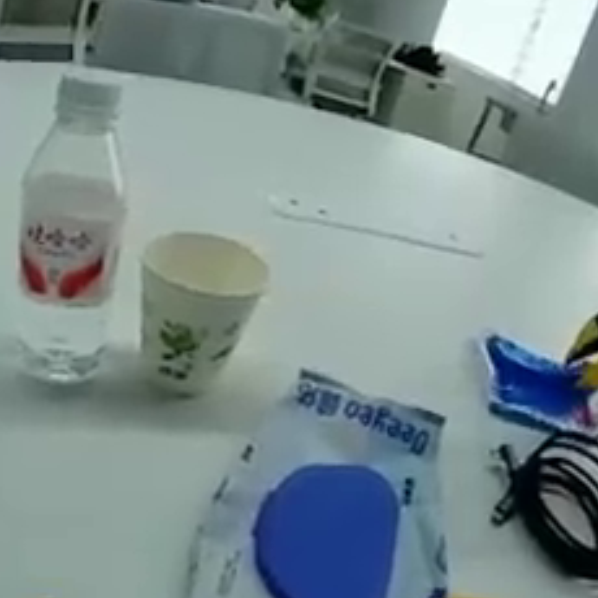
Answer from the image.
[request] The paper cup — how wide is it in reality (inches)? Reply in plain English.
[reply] Maybe 2.5 in.
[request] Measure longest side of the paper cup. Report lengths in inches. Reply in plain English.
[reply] Approximately 3.8 in.
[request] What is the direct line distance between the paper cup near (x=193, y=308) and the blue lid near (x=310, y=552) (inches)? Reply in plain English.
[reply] Approximately 5.4 in.
